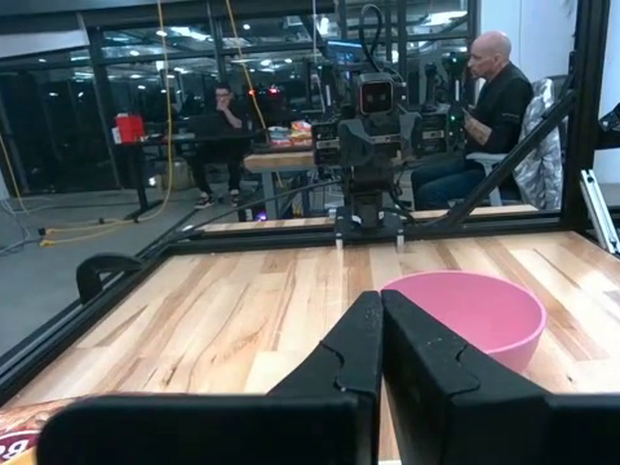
distance camera to pixel (48, 280) ... 321 cm
distance pixel (262, 164) to pixel (149, 328) ... 161 cm
range to pixel (283, 74) ... 439 cm
depth to pixel (3, 177) ... 494 cm
closest between pixel (149, 328) and pixel (5, 114) ... pixel (149, 328)
nearer item, pixel (110, 25) vs pixel (262, 164) ... pixel (262, 164)
spatial distance pixel (48, 280) to pixel (3, 177) ... 249 cm
Euclidean pixel (110, 25)–pixel (283, 74) ... 185 cm
